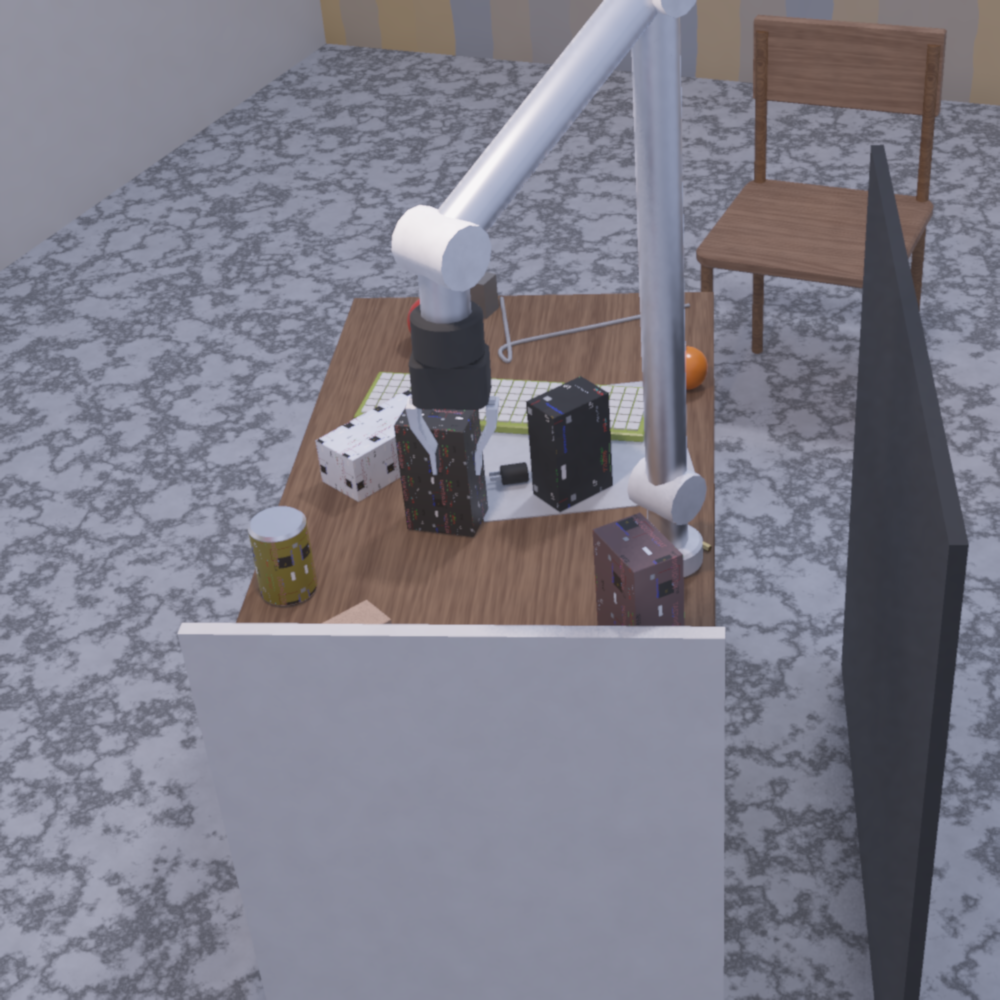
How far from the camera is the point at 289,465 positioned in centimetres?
387.2

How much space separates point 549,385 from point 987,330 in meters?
2.033

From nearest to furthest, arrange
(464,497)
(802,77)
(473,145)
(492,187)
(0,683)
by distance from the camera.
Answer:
(492,187), (464,497), (0,683), (802,77), (473,145)

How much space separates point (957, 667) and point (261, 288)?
232.9 cm

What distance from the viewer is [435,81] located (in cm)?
582.9

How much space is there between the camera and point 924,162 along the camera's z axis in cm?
366.5

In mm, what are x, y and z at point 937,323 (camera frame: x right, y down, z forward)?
(1109, -447, 4184)

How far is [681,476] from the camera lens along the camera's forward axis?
2029 millimetres

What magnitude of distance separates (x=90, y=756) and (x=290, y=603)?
1.172m

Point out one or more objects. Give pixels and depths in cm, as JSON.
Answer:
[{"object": "can", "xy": [282, 556], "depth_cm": 206.3}]

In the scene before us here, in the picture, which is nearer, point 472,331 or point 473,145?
point 472,331

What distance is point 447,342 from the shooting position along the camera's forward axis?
164.4 cm

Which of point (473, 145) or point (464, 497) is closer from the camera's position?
point (464, 497)

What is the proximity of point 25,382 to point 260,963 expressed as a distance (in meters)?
2.436

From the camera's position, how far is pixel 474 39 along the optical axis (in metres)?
5.957

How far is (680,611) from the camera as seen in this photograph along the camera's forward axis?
189.6 centimetres

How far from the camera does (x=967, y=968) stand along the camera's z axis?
8.401 feet

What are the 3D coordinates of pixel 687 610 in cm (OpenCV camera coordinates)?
(23.2, 13.7, 204.5)
